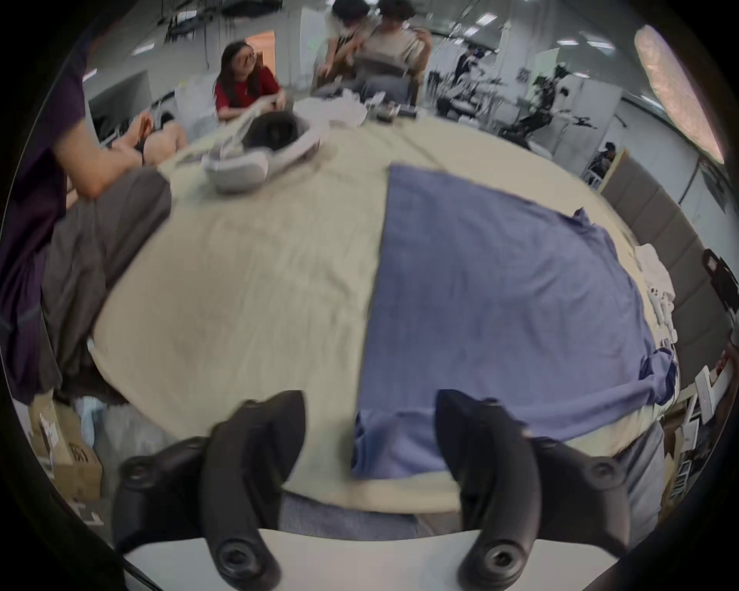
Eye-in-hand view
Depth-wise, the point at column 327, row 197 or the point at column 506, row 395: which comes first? the point at column 506, row 395
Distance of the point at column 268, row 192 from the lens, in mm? approximately 287 mm
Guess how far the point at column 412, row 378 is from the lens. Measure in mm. approximately 165 mm
